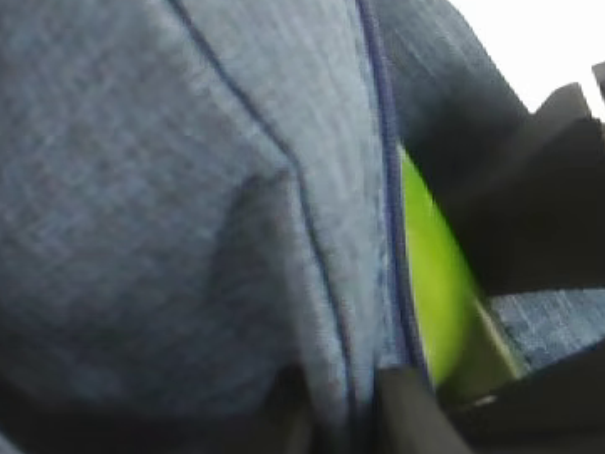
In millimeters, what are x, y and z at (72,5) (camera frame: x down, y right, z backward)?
(-25, -26, -94)

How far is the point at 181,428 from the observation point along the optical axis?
5.03 inches

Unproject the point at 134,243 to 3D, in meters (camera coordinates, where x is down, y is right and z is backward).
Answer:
(0.002, -0.022, -0.108)

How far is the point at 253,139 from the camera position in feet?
0.314

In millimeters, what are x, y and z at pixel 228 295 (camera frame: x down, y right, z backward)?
(9, -10, -111)

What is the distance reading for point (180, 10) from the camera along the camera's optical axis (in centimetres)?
9.2

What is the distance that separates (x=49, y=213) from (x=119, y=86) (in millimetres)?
21

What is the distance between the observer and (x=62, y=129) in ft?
0.333

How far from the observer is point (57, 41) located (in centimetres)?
9.7

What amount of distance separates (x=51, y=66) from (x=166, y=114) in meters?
0.015

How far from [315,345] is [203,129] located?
29 mm

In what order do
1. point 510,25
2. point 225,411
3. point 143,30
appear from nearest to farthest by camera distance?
point 143,30 < point 225,411 < point 510,25

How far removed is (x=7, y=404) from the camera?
130 mm

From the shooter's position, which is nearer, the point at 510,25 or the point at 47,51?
the point at 47,51

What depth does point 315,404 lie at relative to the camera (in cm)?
10.1

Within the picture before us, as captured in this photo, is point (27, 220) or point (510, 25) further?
point (510, 25)

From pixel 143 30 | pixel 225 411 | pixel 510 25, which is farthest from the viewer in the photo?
pixel 510 25

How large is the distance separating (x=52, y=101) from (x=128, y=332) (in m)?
0.036

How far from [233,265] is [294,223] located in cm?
1.5

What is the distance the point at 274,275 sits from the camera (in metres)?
0.105

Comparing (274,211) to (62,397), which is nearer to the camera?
(274,211)

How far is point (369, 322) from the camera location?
0.104m
